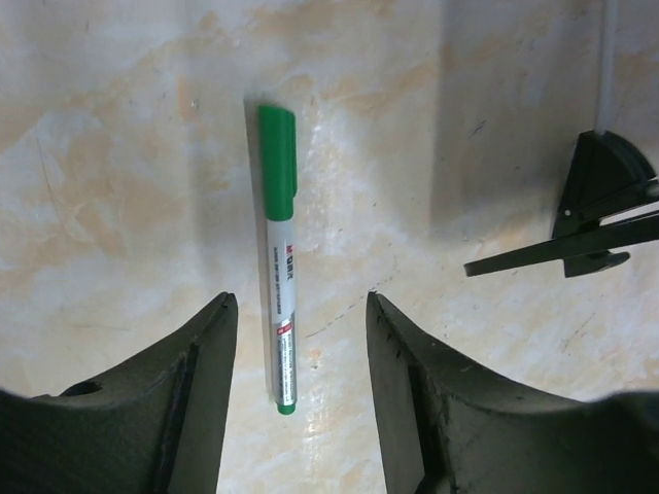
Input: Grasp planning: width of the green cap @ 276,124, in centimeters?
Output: ~1.2 centimeters
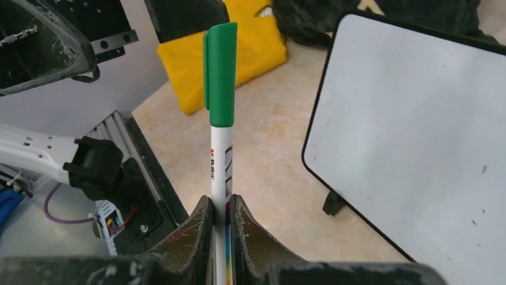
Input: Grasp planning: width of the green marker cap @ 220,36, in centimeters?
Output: ~1.3 centimeters
